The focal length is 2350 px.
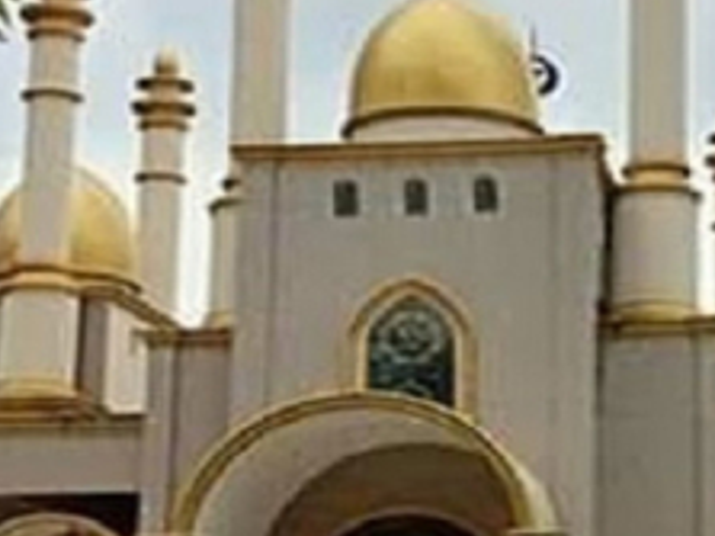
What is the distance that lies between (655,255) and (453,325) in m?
1.95

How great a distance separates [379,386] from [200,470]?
182cm

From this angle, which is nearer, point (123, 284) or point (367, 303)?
point (367, 303)

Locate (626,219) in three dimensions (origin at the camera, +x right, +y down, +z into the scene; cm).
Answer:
(238, -43, 2067)

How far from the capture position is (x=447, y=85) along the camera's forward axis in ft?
69.9

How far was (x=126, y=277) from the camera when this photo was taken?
2518 cm

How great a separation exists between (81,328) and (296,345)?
170 inches

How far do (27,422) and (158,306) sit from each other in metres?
4.18

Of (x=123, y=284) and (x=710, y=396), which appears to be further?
(x=123, y=284)

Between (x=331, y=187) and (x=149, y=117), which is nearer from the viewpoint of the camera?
(x=331, y=187)

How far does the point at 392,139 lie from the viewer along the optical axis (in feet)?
69.7

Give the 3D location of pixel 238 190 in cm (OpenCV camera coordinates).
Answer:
(-106, -68, 2111)

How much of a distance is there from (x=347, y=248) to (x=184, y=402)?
202 centimetres

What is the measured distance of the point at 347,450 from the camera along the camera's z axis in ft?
64.6

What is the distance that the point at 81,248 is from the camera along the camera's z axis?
982 inches

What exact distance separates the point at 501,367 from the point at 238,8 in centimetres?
468

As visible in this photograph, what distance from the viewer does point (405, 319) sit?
794 inches

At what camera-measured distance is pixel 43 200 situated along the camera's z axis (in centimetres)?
2282

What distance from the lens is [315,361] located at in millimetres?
20169

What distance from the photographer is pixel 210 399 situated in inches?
817

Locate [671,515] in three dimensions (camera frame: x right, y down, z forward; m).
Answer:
(2.61, 2.05, 19.38)
